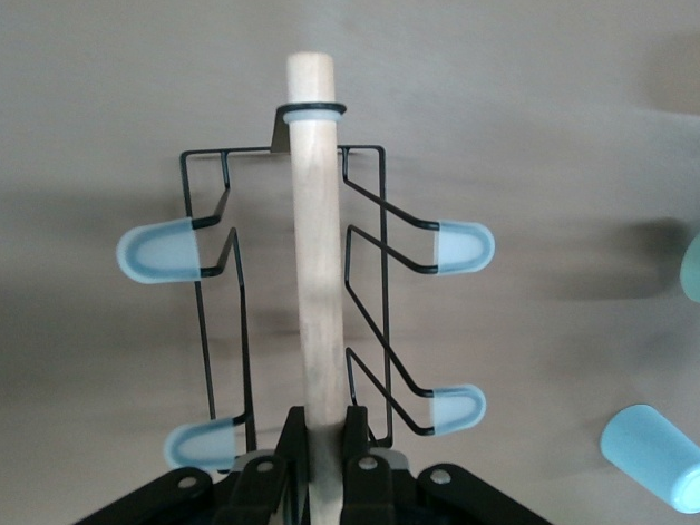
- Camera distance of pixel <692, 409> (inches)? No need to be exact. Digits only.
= 19
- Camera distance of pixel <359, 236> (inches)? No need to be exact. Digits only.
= 14
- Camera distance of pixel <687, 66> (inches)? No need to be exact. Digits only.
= 14
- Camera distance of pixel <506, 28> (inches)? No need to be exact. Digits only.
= 13
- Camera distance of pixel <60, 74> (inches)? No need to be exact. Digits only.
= 11
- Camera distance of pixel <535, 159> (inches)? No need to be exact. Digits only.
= 14
